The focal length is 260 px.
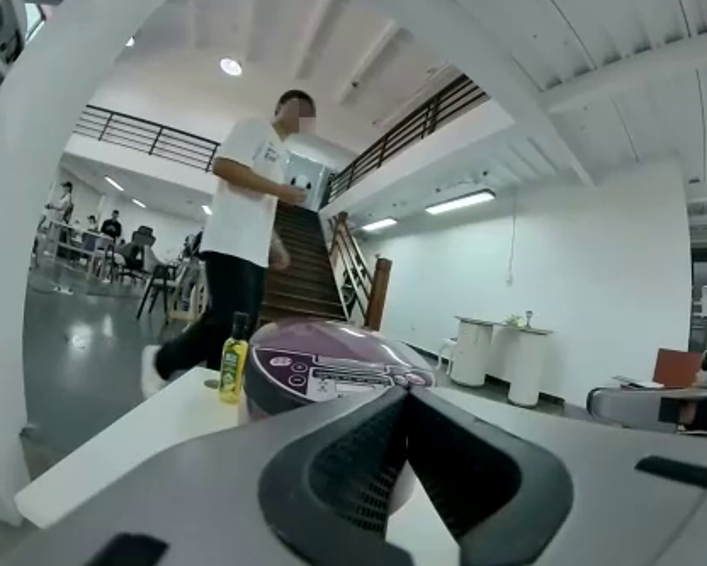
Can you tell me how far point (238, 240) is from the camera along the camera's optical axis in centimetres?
110.5

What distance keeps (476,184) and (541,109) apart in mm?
1788

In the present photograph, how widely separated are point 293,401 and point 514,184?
3.62m

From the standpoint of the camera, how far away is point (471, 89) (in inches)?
93.11

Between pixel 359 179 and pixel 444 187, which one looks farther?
pixel 359 179

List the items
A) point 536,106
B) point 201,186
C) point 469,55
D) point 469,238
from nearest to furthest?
1. point 469,55
2. point 536,106
3. point 469,238
4. point 201,186

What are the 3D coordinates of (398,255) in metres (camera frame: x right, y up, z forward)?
(0.891, 0.542, 5.045)

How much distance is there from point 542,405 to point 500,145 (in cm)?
256.9

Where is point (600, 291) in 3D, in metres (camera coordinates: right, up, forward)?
(2.342, -0.131, 1.780)

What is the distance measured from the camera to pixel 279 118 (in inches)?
47.39

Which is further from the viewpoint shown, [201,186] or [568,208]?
[201,186]

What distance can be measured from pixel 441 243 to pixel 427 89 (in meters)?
4.31

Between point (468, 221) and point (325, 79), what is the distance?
20.028 feet

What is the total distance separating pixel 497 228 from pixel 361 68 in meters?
5.51

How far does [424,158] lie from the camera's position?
2717 millimetres

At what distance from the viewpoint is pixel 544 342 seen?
2.01 metres

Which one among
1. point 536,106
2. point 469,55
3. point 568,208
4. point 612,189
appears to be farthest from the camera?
point 568,208

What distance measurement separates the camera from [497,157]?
2403 millimetres

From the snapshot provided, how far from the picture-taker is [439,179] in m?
3.28

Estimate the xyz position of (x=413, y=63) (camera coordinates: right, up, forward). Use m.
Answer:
(1.240, 5.234, 4.763)

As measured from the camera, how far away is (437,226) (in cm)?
414.2

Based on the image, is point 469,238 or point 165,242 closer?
point 469,238

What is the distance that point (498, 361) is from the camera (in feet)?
8.83
